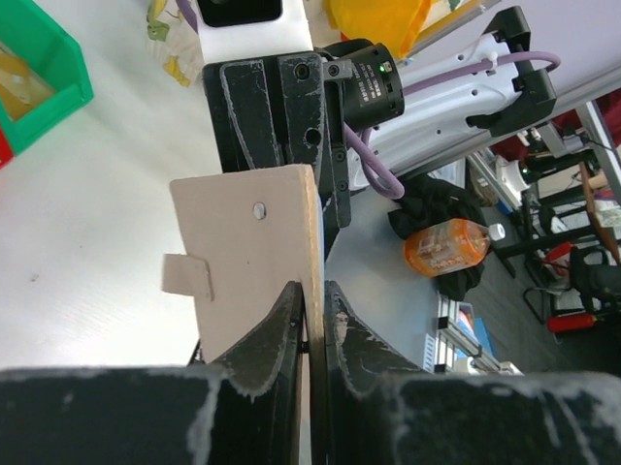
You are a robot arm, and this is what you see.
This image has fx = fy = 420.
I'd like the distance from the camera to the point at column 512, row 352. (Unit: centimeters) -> 306.7 cm
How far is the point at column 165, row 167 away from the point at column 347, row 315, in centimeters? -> 51.0 cm
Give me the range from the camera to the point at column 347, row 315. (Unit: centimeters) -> 10.5 cm
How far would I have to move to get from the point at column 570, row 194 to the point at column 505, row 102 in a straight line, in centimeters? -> 438.6 cm
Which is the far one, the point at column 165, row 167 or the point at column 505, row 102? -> the point at column 165, row 167
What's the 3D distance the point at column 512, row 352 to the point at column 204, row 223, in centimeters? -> 339.6 cm
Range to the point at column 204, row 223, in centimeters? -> 17.8 cm
